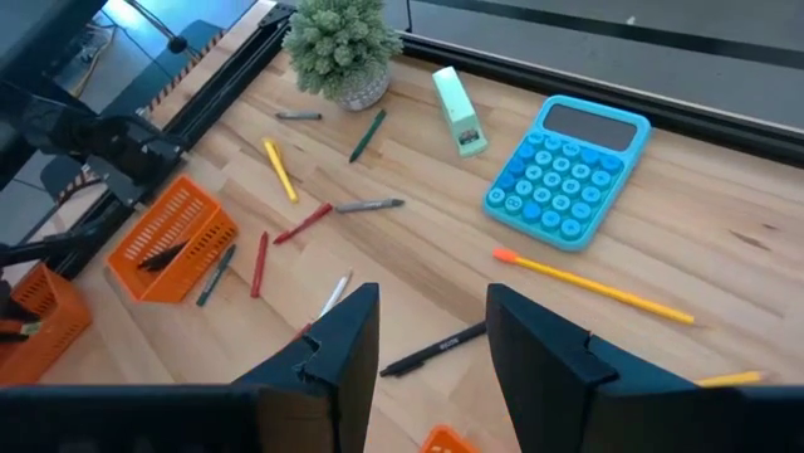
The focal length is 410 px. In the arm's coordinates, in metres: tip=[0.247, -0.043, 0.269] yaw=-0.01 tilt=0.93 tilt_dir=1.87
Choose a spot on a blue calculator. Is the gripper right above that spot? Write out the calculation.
Blue calculator: at (572, 173)
Spot straight below the gripper: (537, 407)
Gap right in the image ≈ 0.067 m
Gap up in the image ≈ 0.204 m
Image right, in the arm's axes = (cos(yaw), sin(yaw)) = (cos(-0.01), sin(-0.01)) = (1.000, -0.010)
Image up, in the arm's axes = (-sin(yaw), cos(yaw)) = (0.010, 1.000)
Move = gap right · image right + gap up · image up = 0.067 · (1.000, -0.010) + 0.204 · (0.010, 1.000) = (0.069, 0.203) m
Goal = tip + move = (0.247, -0.043) + (0.069, 0.203) = (0.316, 0.160) m
Length of the move = √(0.069² + 0.203²) = 0.214 m
Lined up (within 0.02 m)? 0.214 ≥ 0.02, so no
